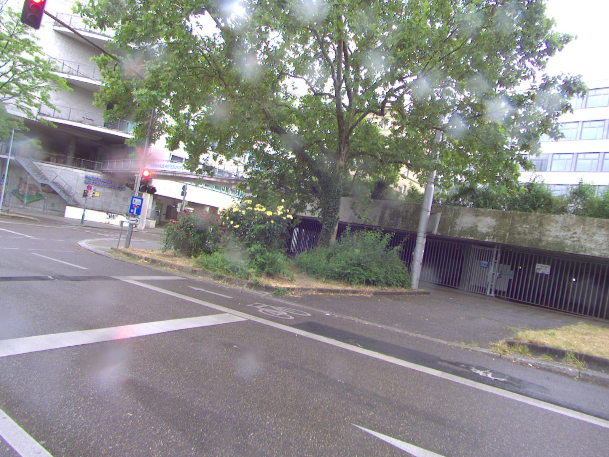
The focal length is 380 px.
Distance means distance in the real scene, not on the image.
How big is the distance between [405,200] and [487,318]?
39.7ft

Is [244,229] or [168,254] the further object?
[168,254]

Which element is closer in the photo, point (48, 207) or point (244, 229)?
point (244, 229)

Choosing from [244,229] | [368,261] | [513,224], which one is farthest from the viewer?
[513,224]

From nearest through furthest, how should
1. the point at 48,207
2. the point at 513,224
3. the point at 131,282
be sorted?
the point at 131,282 → the point at 513,224 → the point at 48,207

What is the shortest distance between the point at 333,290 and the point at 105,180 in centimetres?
3584

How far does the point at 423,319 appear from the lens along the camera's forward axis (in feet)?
28.2

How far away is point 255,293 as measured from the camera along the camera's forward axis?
9241 mm

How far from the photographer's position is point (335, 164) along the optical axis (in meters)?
19.1

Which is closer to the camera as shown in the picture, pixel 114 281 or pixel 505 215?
pixel 114 281

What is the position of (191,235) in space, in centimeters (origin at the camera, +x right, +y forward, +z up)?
(-399, 1363, -24)

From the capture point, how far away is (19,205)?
39.5 metres

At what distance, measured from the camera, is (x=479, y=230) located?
58.4ft

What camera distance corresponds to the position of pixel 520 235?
1652 centimetres

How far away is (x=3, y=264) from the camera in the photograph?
350 inches

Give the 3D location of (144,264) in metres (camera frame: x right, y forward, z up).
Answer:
(-5.07, 12.22, -1.10)

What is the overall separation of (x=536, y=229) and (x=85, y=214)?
122ft

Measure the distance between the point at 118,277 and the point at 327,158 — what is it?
13.9m

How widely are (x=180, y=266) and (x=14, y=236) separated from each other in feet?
30.7

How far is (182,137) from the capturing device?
1969 cm

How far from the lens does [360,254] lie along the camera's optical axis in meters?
12.5

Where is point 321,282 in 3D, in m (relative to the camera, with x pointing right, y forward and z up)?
(0.59, 12.46, -1.73)

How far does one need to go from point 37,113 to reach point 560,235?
4419cm
